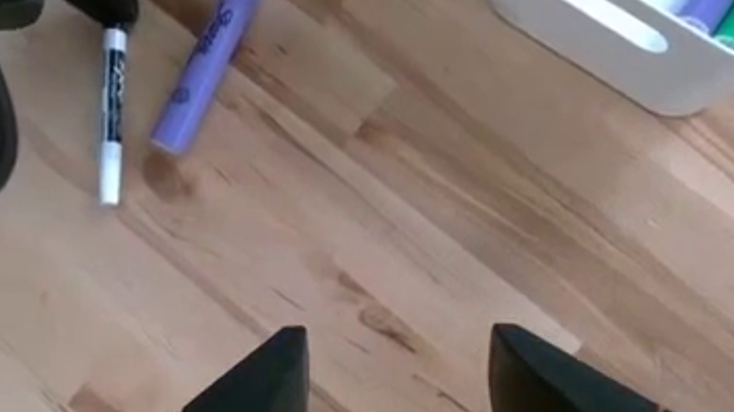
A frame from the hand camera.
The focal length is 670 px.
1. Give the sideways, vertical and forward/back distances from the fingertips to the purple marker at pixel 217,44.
To get to the purple marker at pixel 217,44: 7.2 cm left, 3.0 cm up and 24.2 cm forward.
